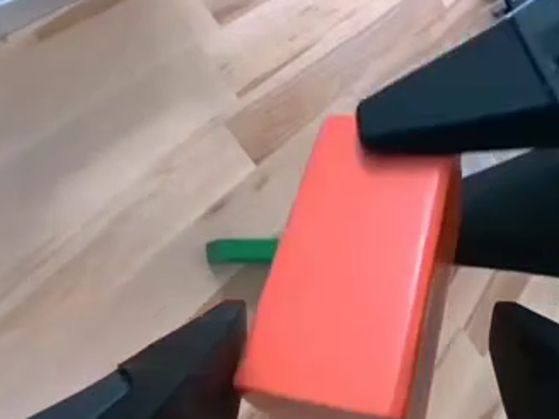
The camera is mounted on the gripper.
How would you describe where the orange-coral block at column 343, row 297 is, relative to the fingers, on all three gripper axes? 0.01 metres to the left, then 0.01 metres up, then 0.01 metres back.
